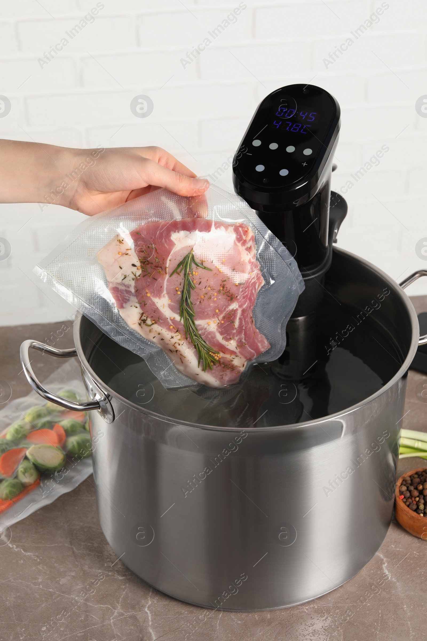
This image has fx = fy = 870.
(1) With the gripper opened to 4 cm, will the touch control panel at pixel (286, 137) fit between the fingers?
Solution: No
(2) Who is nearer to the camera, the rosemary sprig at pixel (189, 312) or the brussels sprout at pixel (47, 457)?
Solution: The rosemary sprig
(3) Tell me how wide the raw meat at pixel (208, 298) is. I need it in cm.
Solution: Around 13.4 cm
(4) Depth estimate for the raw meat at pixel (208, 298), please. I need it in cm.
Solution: Around 77.5 cm
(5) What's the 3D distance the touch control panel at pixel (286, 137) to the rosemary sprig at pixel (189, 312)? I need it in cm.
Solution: Around 17.6 cm
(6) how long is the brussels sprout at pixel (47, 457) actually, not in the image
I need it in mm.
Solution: Around 41 mm
